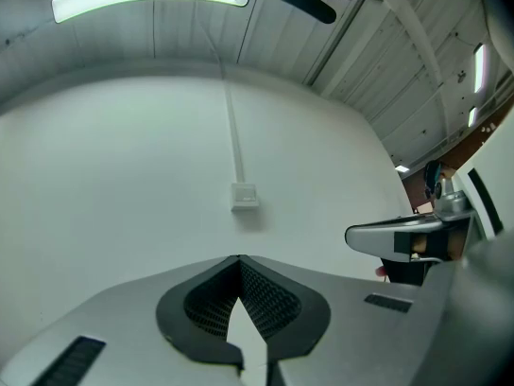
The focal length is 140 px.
Q1. Camera-to-small switch plate range? Tell me briefly.
A1. The small switch plate sits about 18.2 in away.

Q2. will need to grip the small switch plate, how wide is it
Tell me briefly.
A2. The small switch plate: about 3.3 in.

